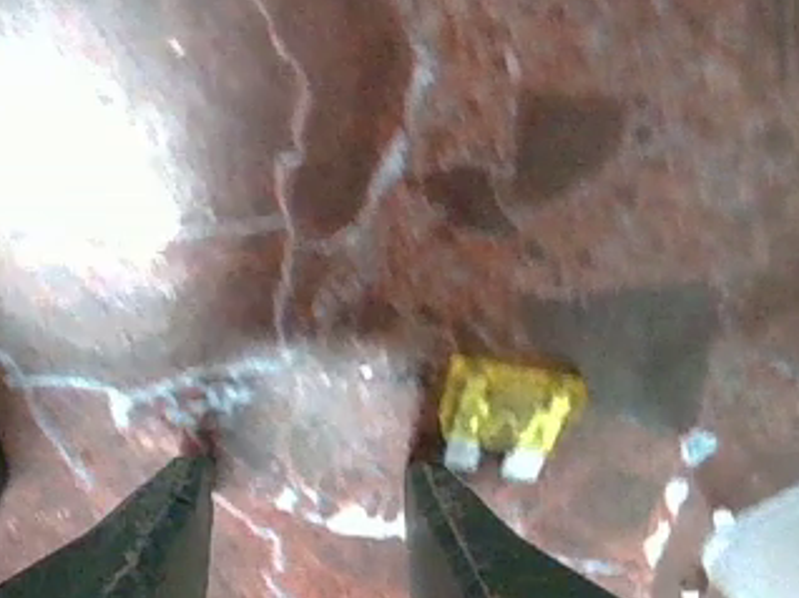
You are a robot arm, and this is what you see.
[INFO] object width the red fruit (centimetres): red fruit not visible
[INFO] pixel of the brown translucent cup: brown translucent cup not visible
